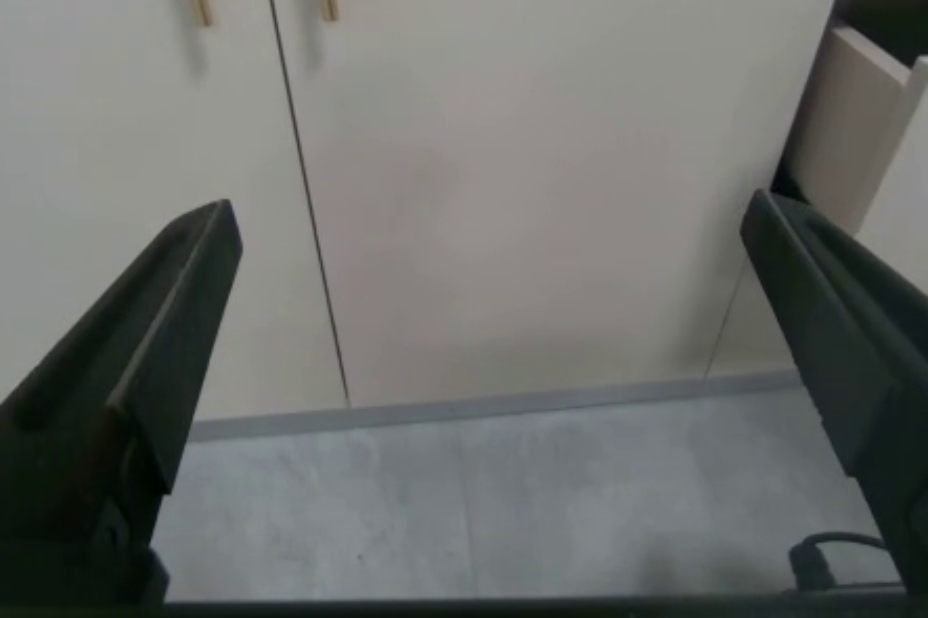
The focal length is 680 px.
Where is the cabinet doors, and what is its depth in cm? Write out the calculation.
Location: (507, 137)
Opposite edges: (300, 135), (786, 135)
Apparent size = 786 - 300 = 486 px
Real size ≈ 38.3 cm
Depth = focal length × real size / apparent size = 680 × 38.3 / 486 = 53.6 cm
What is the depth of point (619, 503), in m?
0.727
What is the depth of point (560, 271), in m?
0.612
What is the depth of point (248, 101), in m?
0.465
